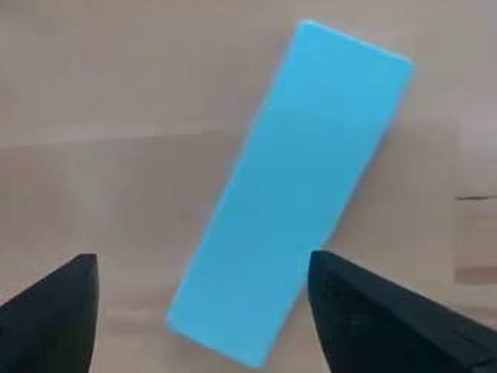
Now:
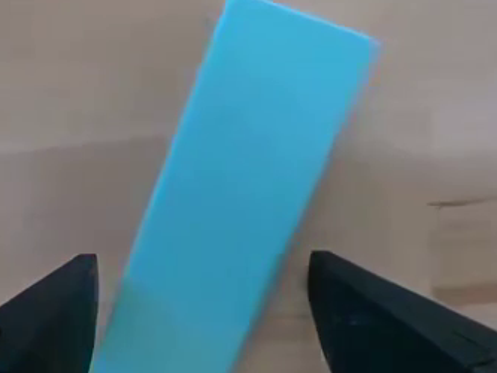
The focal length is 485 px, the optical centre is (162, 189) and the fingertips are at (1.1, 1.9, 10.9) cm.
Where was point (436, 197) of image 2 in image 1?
[462, 192]
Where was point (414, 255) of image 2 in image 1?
[441, 240]
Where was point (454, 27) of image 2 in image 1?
[482, 52]
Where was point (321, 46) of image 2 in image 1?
[371, 65]
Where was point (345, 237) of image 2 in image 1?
[385, 221]
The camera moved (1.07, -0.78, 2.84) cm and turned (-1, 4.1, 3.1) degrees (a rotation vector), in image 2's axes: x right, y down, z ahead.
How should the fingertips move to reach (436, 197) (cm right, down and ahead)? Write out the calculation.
Same point in image 1: (462, 192)
Lens distortion: small
With the camera's turn undone = (462, 192) rotated by (1, -4.1, -3.1) degrees = (416, 169)
Shift in y = 169 - 197 = -28 px
Pixels from centre = 169 - 189 = -20 px
Depth = (focal length * move down - pixels from centre * move ahead) / shift = (485 * (-0.78) - (-20) * 2.84) / (-28) = (-378.3 - (-56.8)) / (-28) = -321.5 / (-28) = 11.5 cm
Right of the camera = (x - centre x) * depth / focal length = (436 - 162) * 11.5 / 485 = 6.5 cm
Down from the camera = (y - centre y) * depth / focal length = (197 - 189) * 11.5 / 485 = 0.2 cm
From the fingertips = (right, down, depth) - fingertips = (6.5, 0.2, 11.5) - (1.1, 1.9, 10.9) = (5.4, -1.7, 0.6) cm
Would closing now pinch that exact spot? no
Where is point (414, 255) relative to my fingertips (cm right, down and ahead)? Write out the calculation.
Same point in image 1: (441, 240)
Lens distortion: small
With the camera's turn undone = (441, 240) rotated by (1, -4.1, -3.1) degrees = (398, 216)
Shift in y = 216 - 255 = -39 px
Pixels from centre = 216 - 189 = 27 px
Depth = (focal length * move down - pixels from centre * move ahead) / shift = (485 * (-0.78) - 27 * 2.84) / (-39) = (-378.3 - 76.68) / (-39) = -454.98 / (-39) = 11.7 cm
Right of the camera = (x - centre x) * depth / focal length = (414 - 162) * 11.7 / 485 = 6.1 cm
Down from the camera = (y - centre y) * depth / focal length = (255 - 189) * 11.7 / 485 = 1.6 cm
From the fingertips = (right, down, depth) - fingertips = (6.1, 1.6, 11.7) - (1.1, 1.9, 10.9) = (5.0, -0.3, 0.8) cm
Would closing now pinch that exact spot? no
